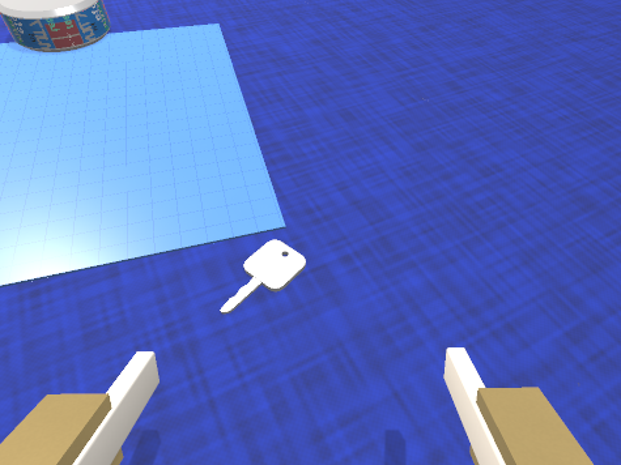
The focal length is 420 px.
fingertip-to-can displacement: Left by 22.6cm / up by 14.6cm / forward by 28.7cm.
side shift to align with the key: Left by 2.4cm.
lateral correction for the point at (378, 268): Right by 3.7cm.
the point at (556, 137) lateral position vs fingertips: Right by 18.6cm.
remaining stroke from the jaw tips to the key: 9.4cm.
the point at (535, 116) sideways correction: Right by 17.9cm.
Aim at the point at (556, 137) image vertical direction: Up.
